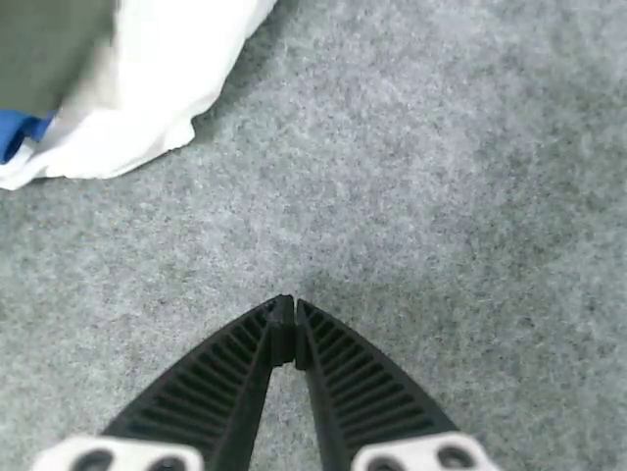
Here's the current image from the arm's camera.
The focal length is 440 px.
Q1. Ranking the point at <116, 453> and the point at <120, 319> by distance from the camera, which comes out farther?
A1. point at <120, 319>

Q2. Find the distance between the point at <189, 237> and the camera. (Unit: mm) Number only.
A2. 139

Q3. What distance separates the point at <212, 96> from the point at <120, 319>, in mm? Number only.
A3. 74

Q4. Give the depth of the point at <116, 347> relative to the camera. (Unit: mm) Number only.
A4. 136

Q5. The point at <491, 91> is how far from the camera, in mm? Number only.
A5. 143

